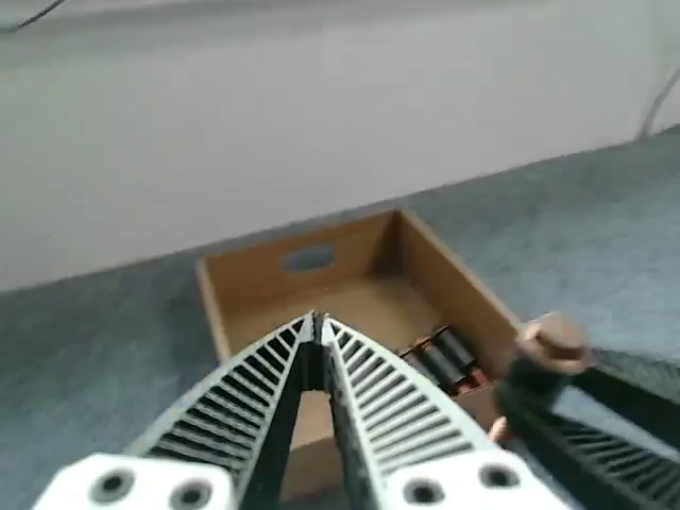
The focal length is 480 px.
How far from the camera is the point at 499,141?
572mm

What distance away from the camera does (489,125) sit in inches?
21.80

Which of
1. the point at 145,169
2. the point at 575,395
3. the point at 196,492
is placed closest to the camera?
the point at 196,492

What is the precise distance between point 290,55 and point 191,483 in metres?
0.419

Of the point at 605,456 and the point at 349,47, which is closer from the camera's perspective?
the point at 605,456

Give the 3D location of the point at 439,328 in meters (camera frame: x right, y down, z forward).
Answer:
(0.079, 0.059, 0.381)

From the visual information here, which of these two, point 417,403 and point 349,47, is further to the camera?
point 349,47

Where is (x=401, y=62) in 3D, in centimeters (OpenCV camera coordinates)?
(6.1, -19.0, 47.2)

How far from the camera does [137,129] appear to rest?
422mm

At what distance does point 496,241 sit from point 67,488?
0.458 m

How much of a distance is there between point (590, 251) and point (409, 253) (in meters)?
0.181

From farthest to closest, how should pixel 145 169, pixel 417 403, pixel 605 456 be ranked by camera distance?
pixel 145 169 → pixel 605 456 → pixel 417 403

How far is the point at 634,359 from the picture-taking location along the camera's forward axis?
15.9 cm

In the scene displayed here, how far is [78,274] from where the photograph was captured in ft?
1.588

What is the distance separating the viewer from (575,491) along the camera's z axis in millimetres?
129

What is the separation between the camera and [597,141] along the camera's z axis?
627 mm

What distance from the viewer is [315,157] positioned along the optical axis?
498mm

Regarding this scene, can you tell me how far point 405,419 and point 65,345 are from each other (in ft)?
1.356

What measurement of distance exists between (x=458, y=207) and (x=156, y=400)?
14.27 inches

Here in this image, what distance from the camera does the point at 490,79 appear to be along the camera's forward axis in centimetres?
52.0

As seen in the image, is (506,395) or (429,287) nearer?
(506,395)

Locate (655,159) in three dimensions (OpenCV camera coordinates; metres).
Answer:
(0.391, -0.118, 0.596)

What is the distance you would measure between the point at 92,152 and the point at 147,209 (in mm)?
72
